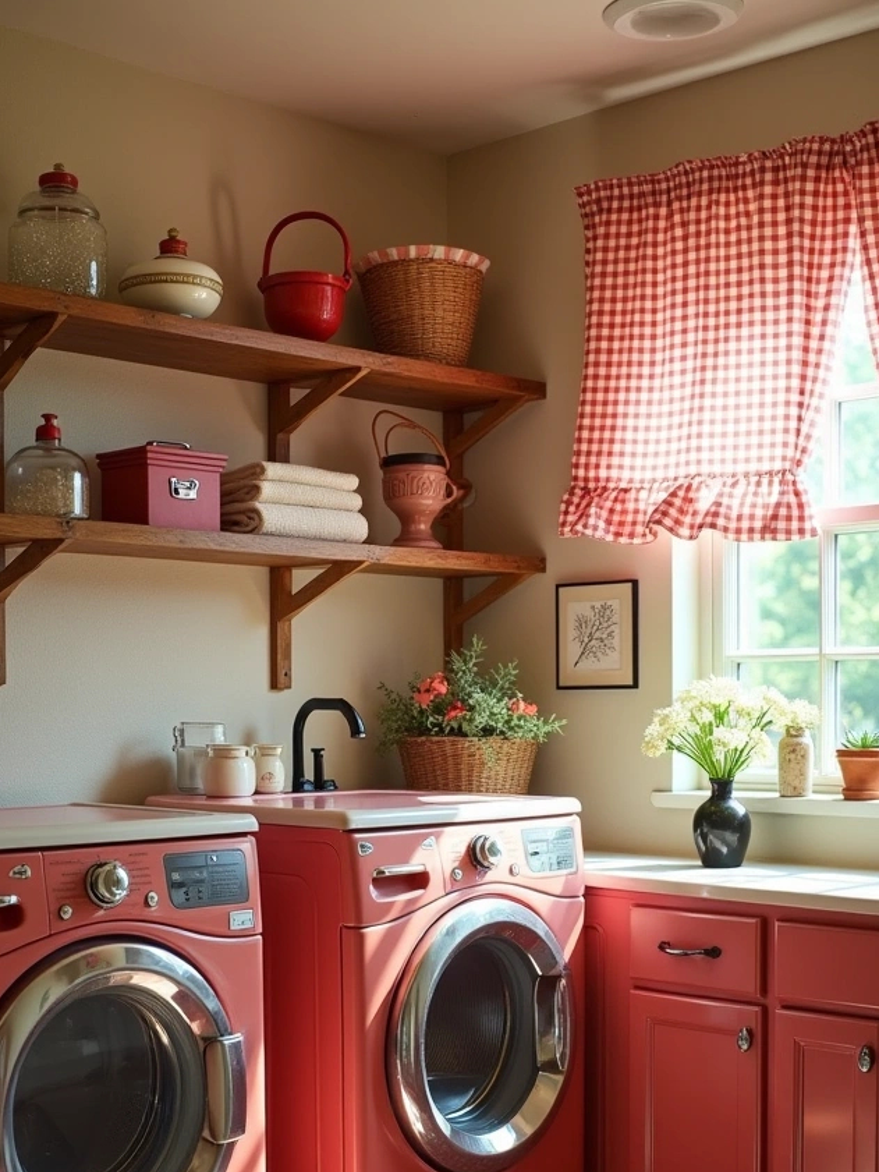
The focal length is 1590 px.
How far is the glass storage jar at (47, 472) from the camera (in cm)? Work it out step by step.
Edges: (48, 413), (48, 517)
Real size ≈ 20.3 cm
Size in pixels = 517 - 413 = 104 px
Depth = focal length · real size / size in pixels = 1590 · 20.3 / 104 = 310.4 cm
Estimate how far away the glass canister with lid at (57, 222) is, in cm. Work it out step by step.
Edges: (57, 163), (57, 291)
Real size ≈ 25.2 cm
Size in pixels = 291 - 163 = 128 px
Depth = focal length · real size / size in pixels = 1590 · 25.2 / 128 = 313.0 cm
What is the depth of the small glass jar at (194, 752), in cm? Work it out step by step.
Edges: (199, 721), (199, 795)
Real size ≈ 16.0 cm
Size in pixels = 795 - 721 = 74 px
Depth = focal length · real size / size in pixels = 1590 · 16.0 / 74 = 343.8 cm
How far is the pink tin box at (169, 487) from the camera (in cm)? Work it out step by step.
Edges: (99, 477), (220, 490)
Real size ≈ 24.8 cm
Size in pixels = √((220 - 99)² + (490 - 477)²) = 122 px
Depth = focal length · real size / size in pixels = 1590 · 24.8 / 122 = 323.2 cm
